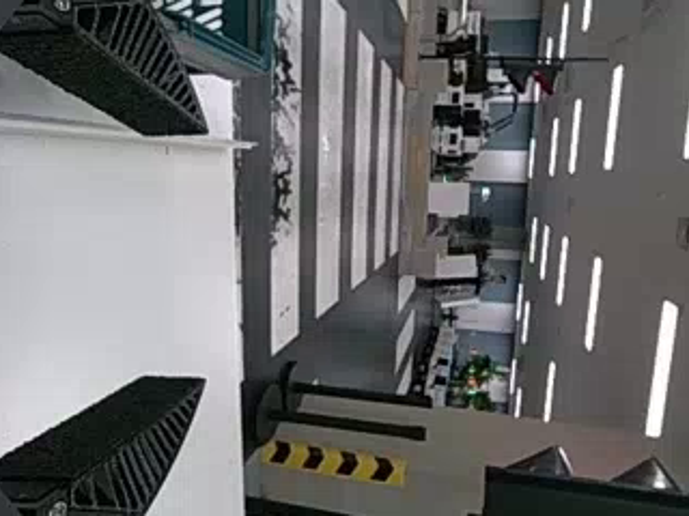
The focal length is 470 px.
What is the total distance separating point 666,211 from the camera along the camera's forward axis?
3.897 metres

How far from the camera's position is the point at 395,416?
10.240 feet

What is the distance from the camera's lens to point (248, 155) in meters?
2.254

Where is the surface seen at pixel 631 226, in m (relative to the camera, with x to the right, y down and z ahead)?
(3.073, -0.333, 4.785)

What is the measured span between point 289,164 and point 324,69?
87.1 cm

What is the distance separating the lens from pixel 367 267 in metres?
4.803

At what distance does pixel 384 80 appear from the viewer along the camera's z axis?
16.394 ft

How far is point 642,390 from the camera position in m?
4.138

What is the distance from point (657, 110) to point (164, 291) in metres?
5.130

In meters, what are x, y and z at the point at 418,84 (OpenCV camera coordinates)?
(1.036, -2.407, 6.405)

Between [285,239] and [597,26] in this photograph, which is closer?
[285,239]

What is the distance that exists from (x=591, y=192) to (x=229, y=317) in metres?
7.132

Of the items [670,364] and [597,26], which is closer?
[670,364]

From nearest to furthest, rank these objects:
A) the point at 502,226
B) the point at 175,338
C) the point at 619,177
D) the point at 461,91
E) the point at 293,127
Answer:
the point at 175,338 → the point at 293,127 → the point at 619,177 → the point at 461,91 → the point at 502,226

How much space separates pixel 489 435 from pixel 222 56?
113.25 inches

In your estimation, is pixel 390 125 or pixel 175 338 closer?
pixel 175 338

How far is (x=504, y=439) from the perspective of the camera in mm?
2720

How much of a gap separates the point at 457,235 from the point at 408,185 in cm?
752.2

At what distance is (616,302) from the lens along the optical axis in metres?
5.083

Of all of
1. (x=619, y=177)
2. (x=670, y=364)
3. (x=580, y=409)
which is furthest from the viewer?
(x=580, y=409)

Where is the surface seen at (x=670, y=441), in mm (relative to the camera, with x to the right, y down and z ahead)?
(1951, 1105, 2658)

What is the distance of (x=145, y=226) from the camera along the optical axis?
49.0 centimetres

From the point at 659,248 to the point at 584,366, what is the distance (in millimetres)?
2803
